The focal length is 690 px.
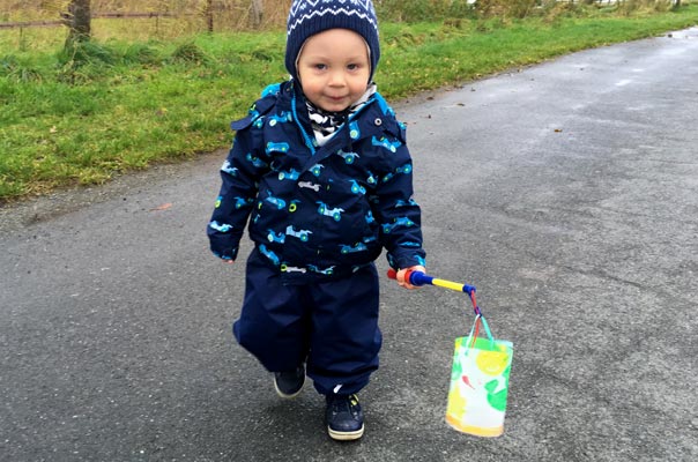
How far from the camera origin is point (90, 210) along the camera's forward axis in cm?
468

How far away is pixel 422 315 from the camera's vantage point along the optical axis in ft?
11.2

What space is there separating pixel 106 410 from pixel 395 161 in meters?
1.46

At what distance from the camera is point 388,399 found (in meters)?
2.76

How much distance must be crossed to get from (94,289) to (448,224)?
89.9 inches

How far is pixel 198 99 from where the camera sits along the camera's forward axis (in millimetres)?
7504

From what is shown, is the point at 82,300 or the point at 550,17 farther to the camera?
the point at 550,17

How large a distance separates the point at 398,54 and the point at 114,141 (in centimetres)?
699

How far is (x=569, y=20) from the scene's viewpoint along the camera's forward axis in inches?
806

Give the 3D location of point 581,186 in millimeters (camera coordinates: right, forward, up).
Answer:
(1861, 5484, 356)

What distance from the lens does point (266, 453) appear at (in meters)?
2.43

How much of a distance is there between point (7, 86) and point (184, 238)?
423 cm

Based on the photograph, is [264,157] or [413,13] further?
[413,13]

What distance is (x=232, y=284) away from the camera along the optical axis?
3.71 m

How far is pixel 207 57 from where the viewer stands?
989cm

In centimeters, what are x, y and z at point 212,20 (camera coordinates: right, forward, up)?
(-279, 1397, 429)

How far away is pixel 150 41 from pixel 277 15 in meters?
4.80

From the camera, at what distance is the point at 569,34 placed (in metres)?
16.8

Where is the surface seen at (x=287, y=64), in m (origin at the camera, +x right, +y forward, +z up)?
(-0.21, 2.33, 0.57)

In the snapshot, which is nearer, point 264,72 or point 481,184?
point 481,184

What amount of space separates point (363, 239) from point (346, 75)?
552mm

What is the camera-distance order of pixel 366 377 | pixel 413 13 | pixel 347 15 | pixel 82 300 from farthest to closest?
pixel 413 13, pixel 82 300, pixel 366 377, pixel 347 15

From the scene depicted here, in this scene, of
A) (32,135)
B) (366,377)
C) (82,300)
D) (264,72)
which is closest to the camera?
(366,377)
